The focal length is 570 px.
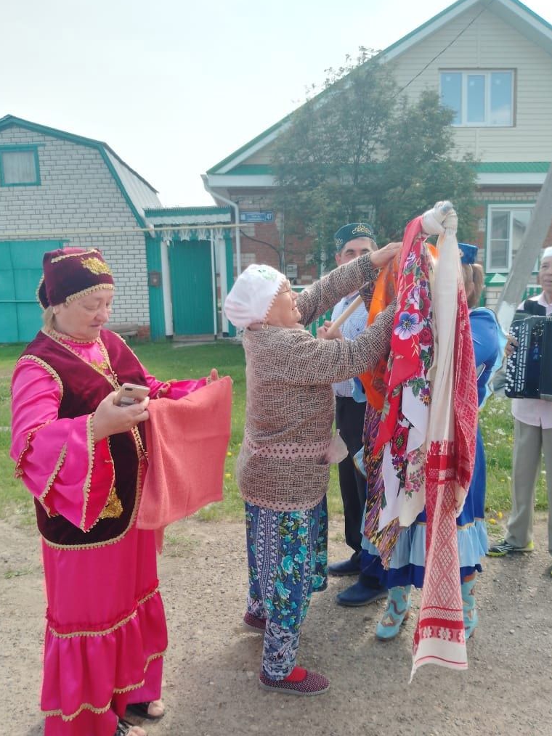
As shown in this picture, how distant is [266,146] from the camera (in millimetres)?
12416

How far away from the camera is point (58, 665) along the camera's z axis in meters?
2.15

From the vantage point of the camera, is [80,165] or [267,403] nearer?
[267,403]

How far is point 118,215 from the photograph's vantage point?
14121 mm

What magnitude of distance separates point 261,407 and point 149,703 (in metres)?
1.40

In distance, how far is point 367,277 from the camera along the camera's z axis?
2518 millimetres

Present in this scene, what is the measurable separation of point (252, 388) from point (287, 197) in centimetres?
973

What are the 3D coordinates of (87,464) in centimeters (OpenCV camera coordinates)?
(-60, 31, 180)

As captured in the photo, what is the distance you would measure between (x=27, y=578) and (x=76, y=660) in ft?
5.76

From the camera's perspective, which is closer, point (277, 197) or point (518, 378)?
point (518, 378)

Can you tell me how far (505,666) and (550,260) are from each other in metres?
2.43

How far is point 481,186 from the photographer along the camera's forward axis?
12912 millimetres

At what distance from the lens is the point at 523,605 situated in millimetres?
3319

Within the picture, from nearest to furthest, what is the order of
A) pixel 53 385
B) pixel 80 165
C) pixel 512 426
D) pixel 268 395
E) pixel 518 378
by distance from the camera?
pixel 53 385
pixel 268 395
pixel 518 378
pixel 512 426
pixel 80 165

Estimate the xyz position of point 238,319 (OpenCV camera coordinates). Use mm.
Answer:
(-152, -199, 2304)

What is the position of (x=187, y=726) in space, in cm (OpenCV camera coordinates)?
(-38, 153, 241)

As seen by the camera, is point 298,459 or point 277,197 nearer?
point 298,459

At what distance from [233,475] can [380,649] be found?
2548 millimetres

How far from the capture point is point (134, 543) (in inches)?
89.7

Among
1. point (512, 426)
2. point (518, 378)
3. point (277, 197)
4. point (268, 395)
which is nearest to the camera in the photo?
point (268, 395)

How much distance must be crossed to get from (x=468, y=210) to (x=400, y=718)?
33.9ft

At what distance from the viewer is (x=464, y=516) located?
277cm

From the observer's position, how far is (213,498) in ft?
7.89
